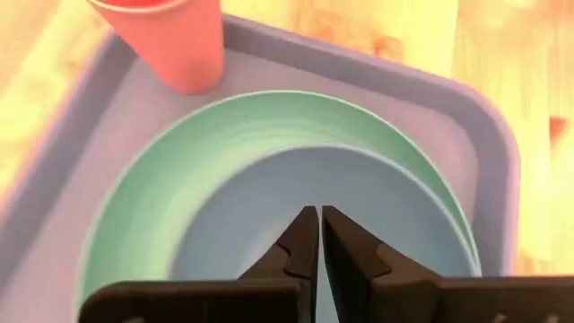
**Question:** Let me know the depth of the spot at (133, 111). Report lengths in metres.
**Answer:** 0.240

**Question:** Find the depth of the spot at (552, 146). Report lengths in metres.
**Answer:** 0.252

**Question:** What depth would a depth sensor at the camera report for the spot at (213, 90)? Report lengths in metres.
**Answer:** 0.249

**Question:** How far is the spot at (343, 62) from where the picture was taken? Report lengths in metres.
**Answer:** 0.245

**Question:** what is distance between the spot at (552, 146) and the spot at (447, 173)
Report lengths in metres.
**Answer:** 0.104

**Question:** Please tell me the depth of the spot at (451, 186) as seen from the camera. Report lengths in metres.
**Answer:** 0.237

